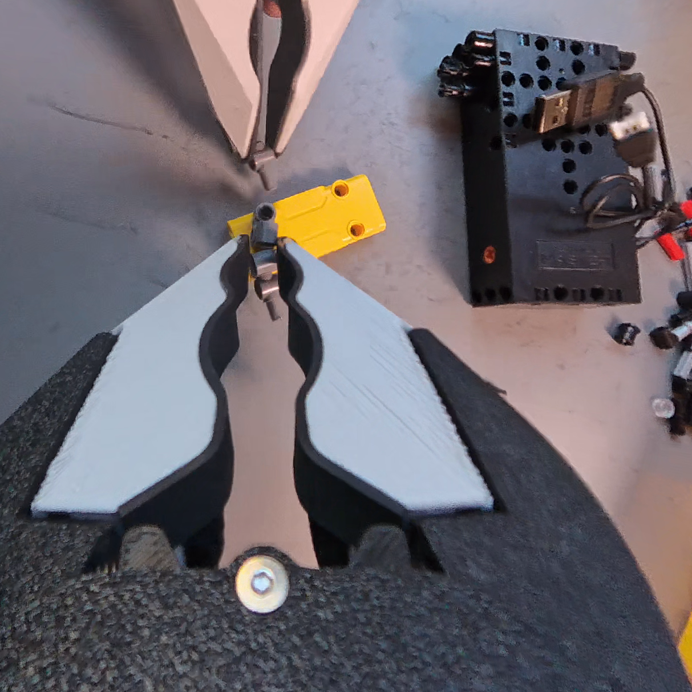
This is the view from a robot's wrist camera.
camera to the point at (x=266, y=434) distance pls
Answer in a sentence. In camera coordinates, the point at (x=266, y=434) has a depth of 16.8cm.
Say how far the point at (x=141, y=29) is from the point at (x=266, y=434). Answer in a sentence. The direct distance between the point at (x=141, y=29) and the point at (x=266, y=434) works out to 15.6cm.
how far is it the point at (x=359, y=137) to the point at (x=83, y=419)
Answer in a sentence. Going straight from the point at (x=359, y=137) to the point at (x=83, y=419) covers 15.2cm.
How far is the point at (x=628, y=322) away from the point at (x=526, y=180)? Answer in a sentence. The point at (x=526, y=180) lies at a distance from the point at (x=628, y=322) of about 8.5cm.
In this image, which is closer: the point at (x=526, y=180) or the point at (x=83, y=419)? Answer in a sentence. Weighing the point at (x=526, y=180) against the point at (x=83, y=419) for camera distance, the nearer is the point at (x=83, y=419).
